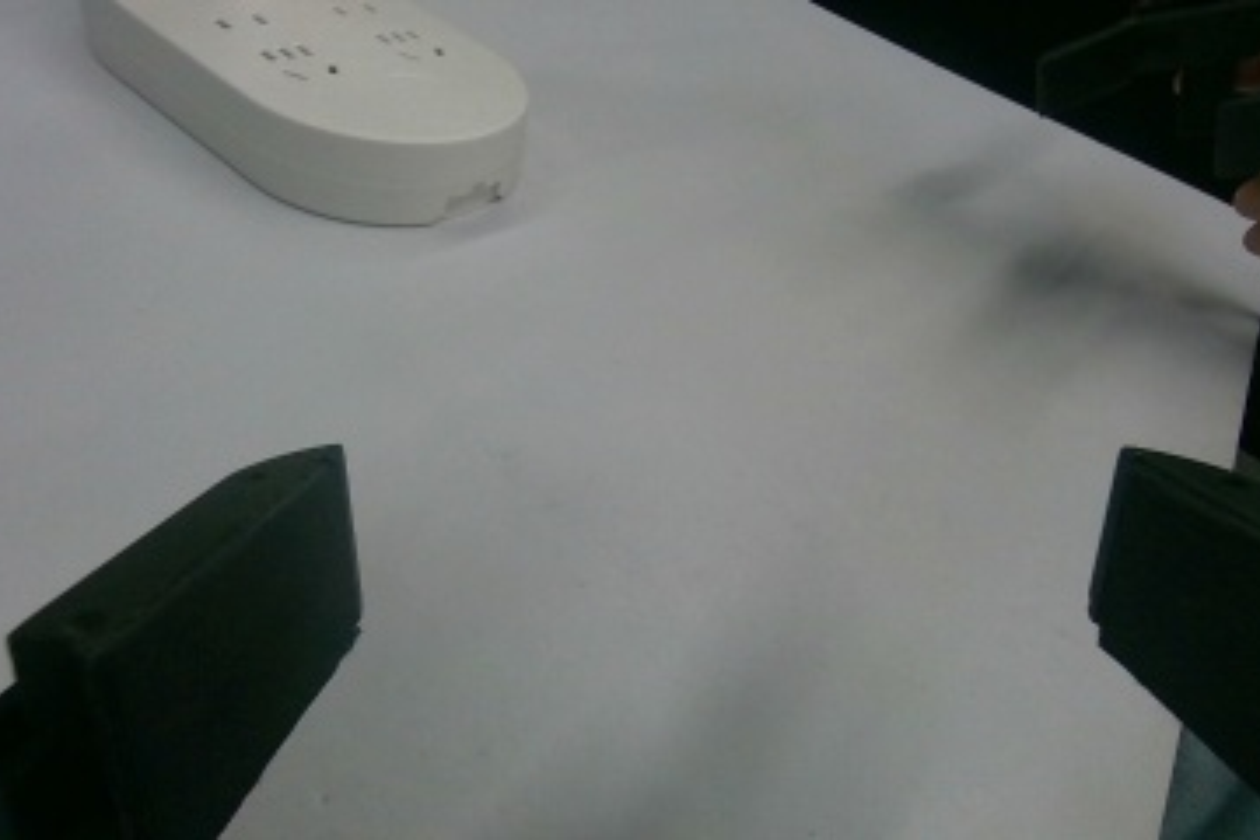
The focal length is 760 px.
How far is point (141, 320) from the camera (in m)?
0.19
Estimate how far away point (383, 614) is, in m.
0.16
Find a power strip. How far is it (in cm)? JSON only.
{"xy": [351, 103], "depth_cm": 23.2}
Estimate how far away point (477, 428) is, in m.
0.20
